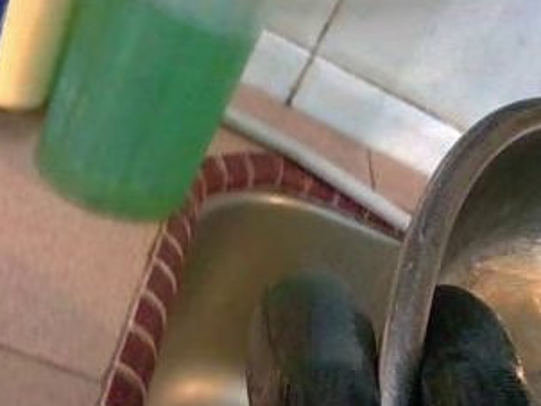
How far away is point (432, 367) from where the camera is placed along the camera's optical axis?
0.076m

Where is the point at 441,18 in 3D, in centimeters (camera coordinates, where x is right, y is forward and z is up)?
(9.8, 42.2, 10.5)

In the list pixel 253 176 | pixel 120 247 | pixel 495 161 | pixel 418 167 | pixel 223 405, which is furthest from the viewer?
pixel 418 167

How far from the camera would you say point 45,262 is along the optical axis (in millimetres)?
243

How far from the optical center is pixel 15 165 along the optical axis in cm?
27.4

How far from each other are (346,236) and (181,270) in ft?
0.410

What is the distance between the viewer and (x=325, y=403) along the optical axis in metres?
0.065

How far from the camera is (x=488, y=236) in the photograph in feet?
0.495

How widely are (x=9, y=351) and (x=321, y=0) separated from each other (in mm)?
285

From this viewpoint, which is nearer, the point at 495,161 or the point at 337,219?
the point at 495,161

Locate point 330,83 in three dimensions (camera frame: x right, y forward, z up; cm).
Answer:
(3.6, 44.3, 7.1)

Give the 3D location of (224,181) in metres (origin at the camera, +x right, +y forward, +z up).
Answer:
(-0.022, 0.353, 0.009)

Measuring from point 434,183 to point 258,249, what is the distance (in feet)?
0.896

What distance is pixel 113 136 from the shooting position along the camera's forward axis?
0.260 meters

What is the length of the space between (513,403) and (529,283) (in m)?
0.098

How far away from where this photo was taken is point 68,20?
255 mm

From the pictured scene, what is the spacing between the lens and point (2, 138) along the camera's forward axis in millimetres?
283

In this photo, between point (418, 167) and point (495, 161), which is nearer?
point (495, 161)

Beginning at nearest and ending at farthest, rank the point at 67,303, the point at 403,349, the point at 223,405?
1. the point at 403,349
2. the point at 67,303
3. the point at 223,405

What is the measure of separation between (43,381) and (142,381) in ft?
0.111

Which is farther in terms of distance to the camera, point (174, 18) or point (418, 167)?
point (418, 167)

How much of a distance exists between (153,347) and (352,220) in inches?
6.79

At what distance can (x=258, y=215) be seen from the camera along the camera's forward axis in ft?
1.197
